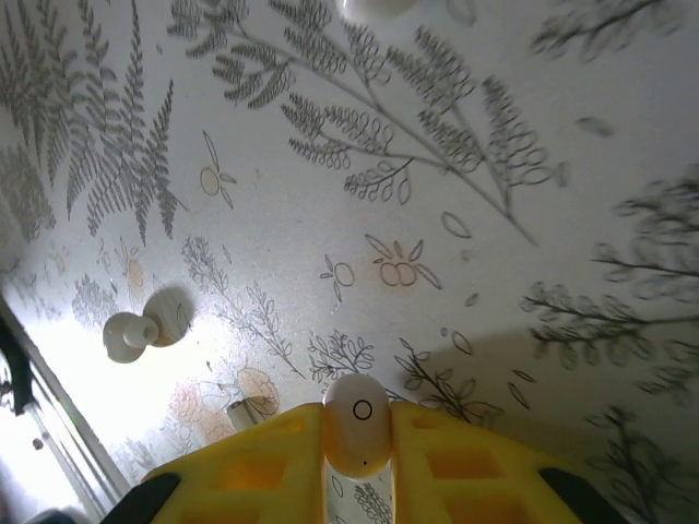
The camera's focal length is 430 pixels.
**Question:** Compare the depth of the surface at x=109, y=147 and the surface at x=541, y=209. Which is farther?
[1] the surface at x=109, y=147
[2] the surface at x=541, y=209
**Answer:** [1] the surface at x=109, y=147

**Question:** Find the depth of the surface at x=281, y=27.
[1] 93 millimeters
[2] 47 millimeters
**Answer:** [1] 93 millimeters

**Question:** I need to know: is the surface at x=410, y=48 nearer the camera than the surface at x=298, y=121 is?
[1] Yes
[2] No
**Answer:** [1] Yes

